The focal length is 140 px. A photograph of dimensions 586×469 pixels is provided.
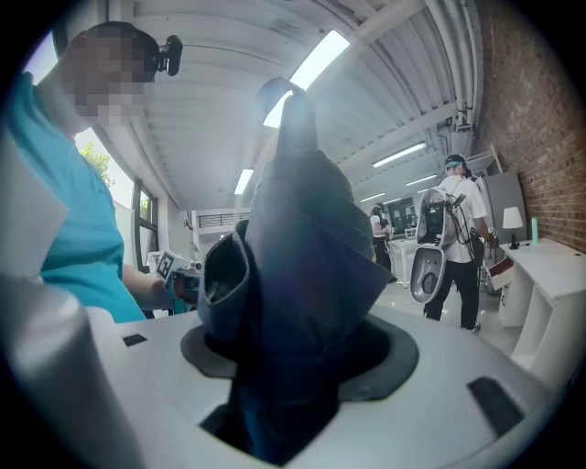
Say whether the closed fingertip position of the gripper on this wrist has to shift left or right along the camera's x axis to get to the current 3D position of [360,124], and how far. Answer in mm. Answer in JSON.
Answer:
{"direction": "right", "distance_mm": 1019}

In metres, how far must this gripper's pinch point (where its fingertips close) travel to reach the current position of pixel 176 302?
0.28

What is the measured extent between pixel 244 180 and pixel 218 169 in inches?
24.55

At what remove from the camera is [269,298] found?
8.5 centimetres

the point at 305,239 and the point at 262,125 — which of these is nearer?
the point at 305,239

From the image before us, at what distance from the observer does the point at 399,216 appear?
4151 millimetres

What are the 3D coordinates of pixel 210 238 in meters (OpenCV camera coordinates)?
(-2.499, 0.194, 3.602)

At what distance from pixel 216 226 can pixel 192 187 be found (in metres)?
1.32

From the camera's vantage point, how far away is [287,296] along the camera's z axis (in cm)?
8.5

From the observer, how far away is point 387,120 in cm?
167.4

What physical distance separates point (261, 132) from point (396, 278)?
349.6cm

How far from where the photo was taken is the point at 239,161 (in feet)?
7.70

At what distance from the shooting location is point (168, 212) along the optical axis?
2427 mm

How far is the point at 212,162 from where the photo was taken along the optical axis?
7.130 ft

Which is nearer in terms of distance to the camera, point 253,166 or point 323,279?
point 323,279

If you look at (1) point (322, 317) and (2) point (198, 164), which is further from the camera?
(2) point (198, 164)

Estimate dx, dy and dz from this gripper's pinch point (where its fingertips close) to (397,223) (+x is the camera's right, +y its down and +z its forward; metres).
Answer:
(3.432, -0.322, 4.063)

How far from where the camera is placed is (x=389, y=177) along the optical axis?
3.70 m

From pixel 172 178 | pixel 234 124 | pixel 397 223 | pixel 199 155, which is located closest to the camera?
pixel 234 124

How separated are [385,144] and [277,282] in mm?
3339

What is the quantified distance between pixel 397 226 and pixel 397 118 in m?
3.56

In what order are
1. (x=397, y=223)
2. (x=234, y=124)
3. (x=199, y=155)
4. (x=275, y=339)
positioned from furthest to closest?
(x=397, y=223) > (x=199, y=155) > (x=234, y=124) > (x=275, y=339)

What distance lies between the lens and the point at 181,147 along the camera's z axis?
1.57 metres

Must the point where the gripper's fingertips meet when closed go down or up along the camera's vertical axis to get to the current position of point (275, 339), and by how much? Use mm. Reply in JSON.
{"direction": "down", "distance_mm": 20}

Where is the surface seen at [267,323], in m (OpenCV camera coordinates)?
(-0.020, 0.061, 0.082)

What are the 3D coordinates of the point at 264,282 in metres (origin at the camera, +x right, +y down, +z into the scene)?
(-0.021, 0.033, 0.085)

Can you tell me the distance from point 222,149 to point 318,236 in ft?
8.56
